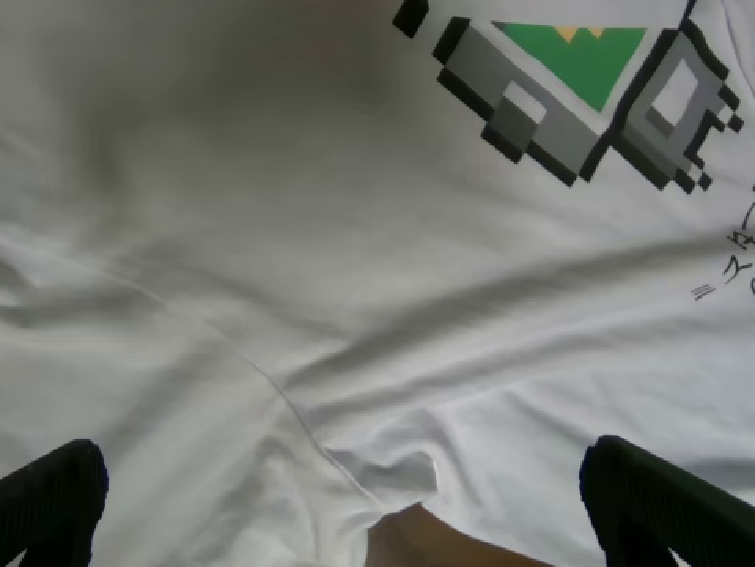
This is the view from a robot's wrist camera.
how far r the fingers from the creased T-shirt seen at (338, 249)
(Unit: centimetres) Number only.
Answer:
10.3
